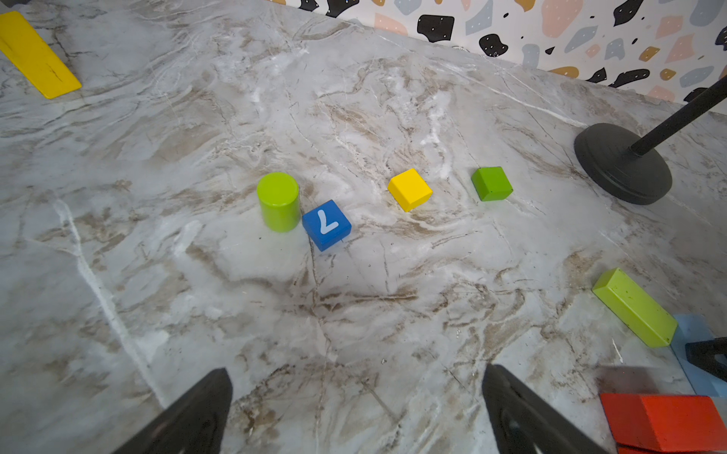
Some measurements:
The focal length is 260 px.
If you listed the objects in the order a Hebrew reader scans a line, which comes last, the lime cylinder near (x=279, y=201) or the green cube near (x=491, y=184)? the lime cylinder
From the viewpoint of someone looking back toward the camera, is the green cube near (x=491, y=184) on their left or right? left
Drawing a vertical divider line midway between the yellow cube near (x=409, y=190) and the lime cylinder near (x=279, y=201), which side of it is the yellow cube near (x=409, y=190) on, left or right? right
